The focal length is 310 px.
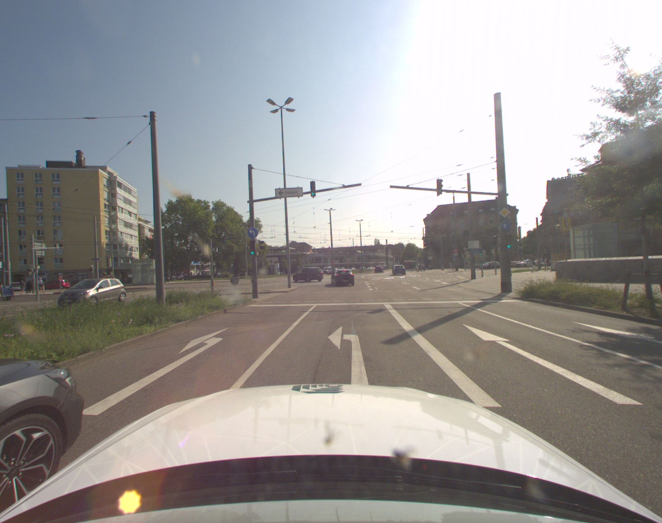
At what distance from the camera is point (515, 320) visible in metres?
8.86

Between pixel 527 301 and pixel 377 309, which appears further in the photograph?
pixel 527 301

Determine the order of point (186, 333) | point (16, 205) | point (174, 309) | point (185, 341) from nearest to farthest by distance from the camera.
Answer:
point (185, 341)
point (186, 333)
point (174, 309)
point (16, 205)

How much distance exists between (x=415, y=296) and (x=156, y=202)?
41.1 feet

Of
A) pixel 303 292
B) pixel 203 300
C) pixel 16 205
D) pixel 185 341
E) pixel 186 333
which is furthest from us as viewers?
pixel 16 205

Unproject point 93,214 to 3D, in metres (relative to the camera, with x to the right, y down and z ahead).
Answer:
(-46.78, -9.02, 58.32)

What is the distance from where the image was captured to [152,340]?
6669mm

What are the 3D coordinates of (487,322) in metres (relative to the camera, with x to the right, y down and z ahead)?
(4.16, 1.63, 8.59)

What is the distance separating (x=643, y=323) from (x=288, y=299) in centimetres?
1244

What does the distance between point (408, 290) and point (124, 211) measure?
7112 centimetres

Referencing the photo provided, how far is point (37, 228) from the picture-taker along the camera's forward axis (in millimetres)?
55847

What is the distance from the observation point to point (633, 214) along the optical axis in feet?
31.1

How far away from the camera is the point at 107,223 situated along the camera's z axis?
205 ft

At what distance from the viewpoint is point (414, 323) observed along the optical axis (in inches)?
335

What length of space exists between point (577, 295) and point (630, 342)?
6.14 meters

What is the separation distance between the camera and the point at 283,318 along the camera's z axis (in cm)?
954

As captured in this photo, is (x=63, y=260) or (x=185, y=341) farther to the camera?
(x=63, y=260)

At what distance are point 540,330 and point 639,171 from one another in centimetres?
543

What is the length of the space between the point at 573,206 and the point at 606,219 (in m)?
1.42

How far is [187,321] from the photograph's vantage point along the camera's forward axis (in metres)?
8.51

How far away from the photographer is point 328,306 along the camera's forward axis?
12.7m

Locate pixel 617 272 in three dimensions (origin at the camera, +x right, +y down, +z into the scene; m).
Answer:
(16.69, 0.65, 19.24)

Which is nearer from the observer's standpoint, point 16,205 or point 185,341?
point 185,341
